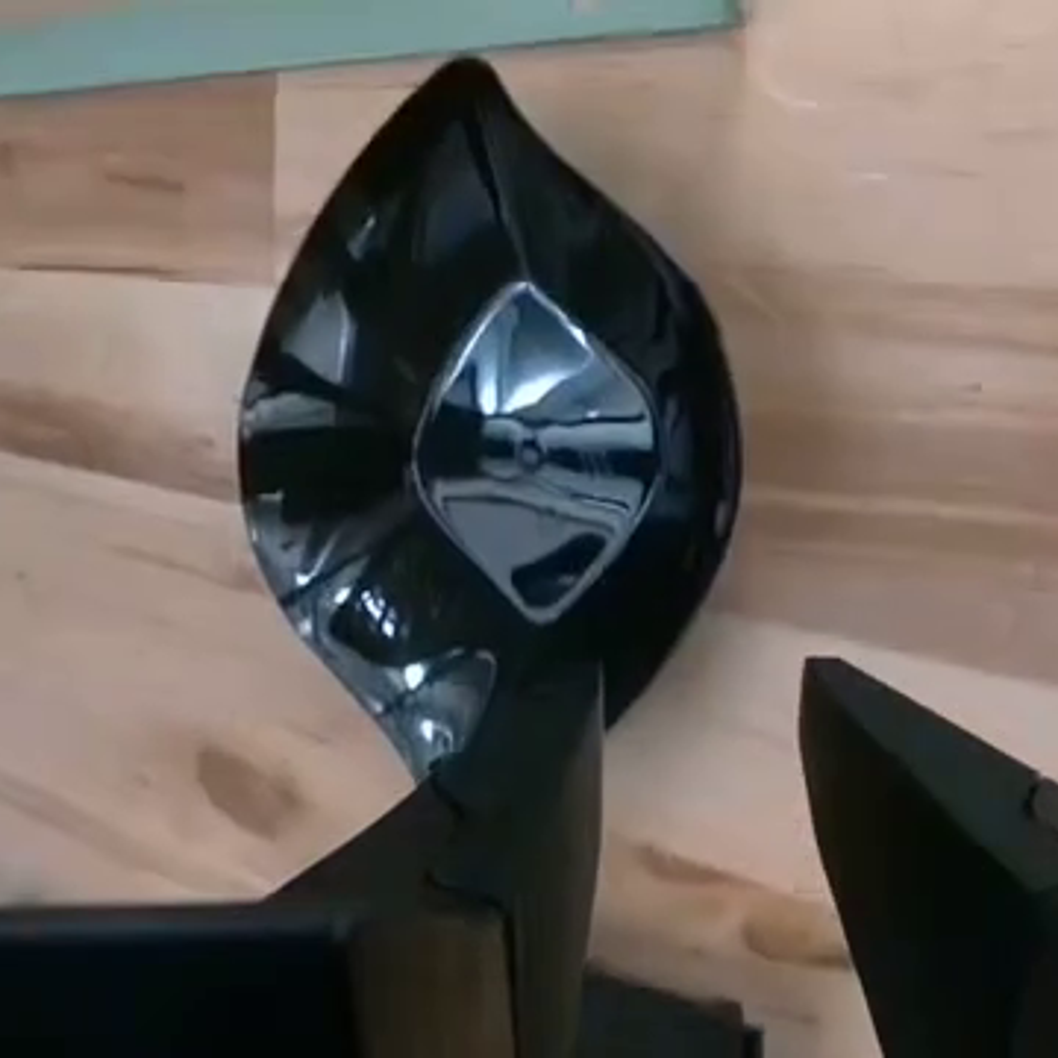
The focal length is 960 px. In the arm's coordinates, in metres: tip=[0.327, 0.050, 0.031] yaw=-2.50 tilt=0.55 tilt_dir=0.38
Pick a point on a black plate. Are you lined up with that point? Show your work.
Black plate: pixel (492, 439)
Going straight down, the gripper lands at: (824, 609)
Gap right in the image ≈ -0.039 m
Gap up in the image ≈ 0.026 m
Image right, in the arm's axes = (cos(yaw), sin(yaw)) = (cos(-2.50), sin(-2.50)) = (-0.801, -0.598)
Image up, in the arm's axes = (-sin(yaw), cos(yaw)) = (0.598, -0.801)
Move = gap right · image right + gap up · image up = -0.039 · (-0.801, -0.598) + 0.026 · (0.598, -0.801) = (0.047, 0.002) m
Goal = tip + move = (0.327, 0.050) + (0.047, 0.002) = (0.374, 0.052) m
Distance to move = √(0.047² + 0.002²) = 0.047 m
Lined up (within 0.02 m)? 0.047 ≥ 0.02, so no
